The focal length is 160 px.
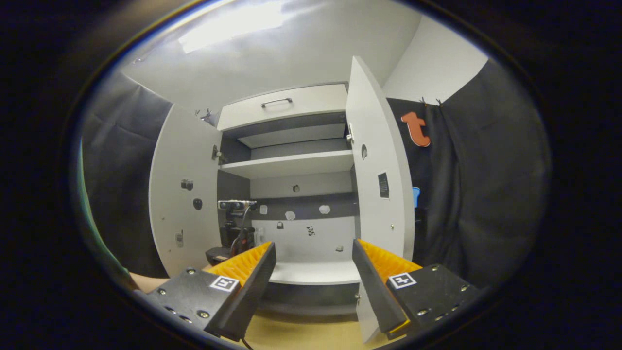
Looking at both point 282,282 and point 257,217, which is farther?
point 257,217

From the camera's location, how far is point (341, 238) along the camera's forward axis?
0.652m

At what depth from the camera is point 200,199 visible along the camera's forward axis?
0.374 m

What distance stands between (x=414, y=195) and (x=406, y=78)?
1731mm

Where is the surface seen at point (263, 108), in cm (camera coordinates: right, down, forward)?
(-17.3, -28.9, 48.9)

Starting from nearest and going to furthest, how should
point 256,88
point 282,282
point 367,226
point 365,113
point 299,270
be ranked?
point 365,113
point 367,226
point 282,282
point 299,270
point 256,88

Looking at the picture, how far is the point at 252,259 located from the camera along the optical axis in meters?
0.107

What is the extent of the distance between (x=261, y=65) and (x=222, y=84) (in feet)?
2.043

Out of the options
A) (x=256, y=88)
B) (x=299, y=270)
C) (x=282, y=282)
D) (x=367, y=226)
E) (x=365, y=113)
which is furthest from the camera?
(x=256, y=88)

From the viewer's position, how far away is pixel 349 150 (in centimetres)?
45.2

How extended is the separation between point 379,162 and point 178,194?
18.16 inches

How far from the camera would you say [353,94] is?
31.6 centimetres

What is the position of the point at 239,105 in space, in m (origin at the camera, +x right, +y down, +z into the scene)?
(-0.283, -0.330, 0.502)

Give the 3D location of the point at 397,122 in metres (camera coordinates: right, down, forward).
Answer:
(0.543, -0.405, 0.812)

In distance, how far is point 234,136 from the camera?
1.820 feet

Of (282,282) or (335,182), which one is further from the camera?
(335,182)

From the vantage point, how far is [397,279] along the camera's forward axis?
2.46 inches

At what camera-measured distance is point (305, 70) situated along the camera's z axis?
1602mm

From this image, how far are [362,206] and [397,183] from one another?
0.709ft

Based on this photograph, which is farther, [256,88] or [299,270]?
[256,88]

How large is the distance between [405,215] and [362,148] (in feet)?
0.710

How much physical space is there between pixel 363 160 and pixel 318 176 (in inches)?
14.79

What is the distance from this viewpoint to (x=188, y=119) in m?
0.317
